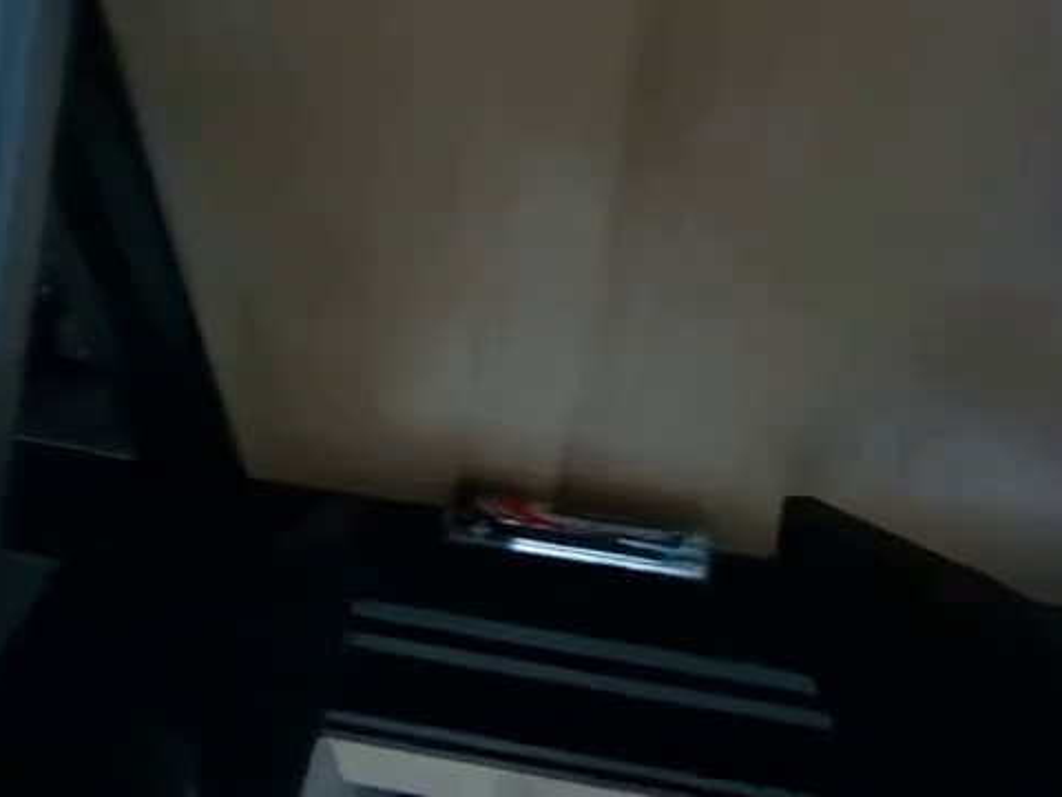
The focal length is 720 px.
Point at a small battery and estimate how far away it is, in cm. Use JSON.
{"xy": [516, 523], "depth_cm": 12.4}
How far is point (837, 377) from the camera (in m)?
0.10
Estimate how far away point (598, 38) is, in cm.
7.1
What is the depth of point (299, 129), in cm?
8.3
